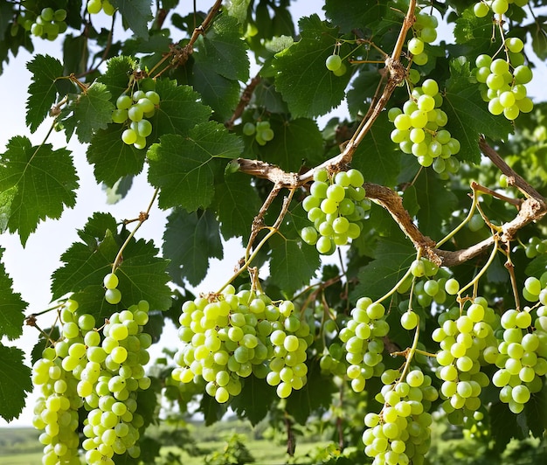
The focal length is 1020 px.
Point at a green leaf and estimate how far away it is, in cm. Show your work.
Position in the image: (100, 263)
Edge pixels: (61, 260), (169, 280)
Span in the image = sqrt((169 - 61)^2 + (280 - 260)^2) = 110 px
Actual span ≈ 12.5 cm
Depth = focal length * actual span / span in the image = 1020 * 12.5 / 110 = 115.9 cm
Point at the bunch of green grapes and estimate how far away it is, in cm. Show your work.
Position in the image: (240, 343)
Edge pixels: (181, 340), (307, 345)
Span in the image = sqrt((307 - 181)^2 + (345 - 340)^2) = 126 px
Actual span ≈ 13.0 cm
Depth = focal length * actual span / span in the image = 1020 * 13.0 / 126 = 105.2 cm
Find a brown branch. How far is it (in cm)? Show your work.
Position in the image: (243, 101)
Edge pixels: (227, 128), (259, 75)
Span in the image = sqrt((259 - 227)^2 + (128 - 75)^2) = 62 px
Actual span ≈ 9.3 cm
Depth = focal length * actual span / span in the image = 1020 * 9.3 / 62 = 153.0 cm
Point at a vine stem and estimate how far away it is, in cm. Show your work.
Position in the image: (135, 230)
Edge pixels: (112, 272), (158, 189)
Span in the image = sqrt((158 - 112)^2 + (272 - 189)^2) = 95 px
Actual span ≈ 10.9 cm
Depth = focal length * actual span / span in the image = 1020 * 10.9 / 95 = 117.0 cm
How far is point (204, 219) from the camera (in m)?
1.423
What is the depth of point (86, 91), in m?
1.168
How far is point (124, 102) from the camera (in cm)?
116.8
